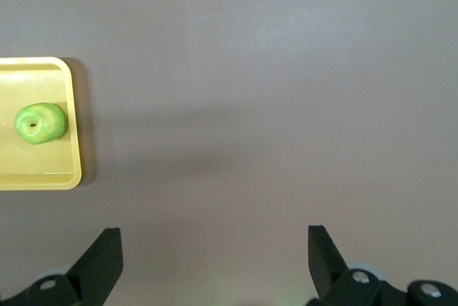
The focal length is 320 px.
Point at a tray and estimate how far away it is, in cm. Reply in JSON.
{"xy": [21, 181], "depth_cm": 64.5}
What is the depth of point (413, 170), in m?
0.629
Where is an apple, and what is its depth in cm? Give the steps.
Pixel: (40, 123)
Endpoints: (35, 104), (45, 142)
Span in the image = sqrt((45 - 35)^2 + (142 - 104)^2) = 39 px
True span: about 7.1 cm
Depth = focal length * true span / span in the image = 320 * 7.1 / 39 = 58.3 cm
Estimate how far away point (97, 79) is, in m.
0.624
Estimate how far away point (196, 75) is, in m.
0.615
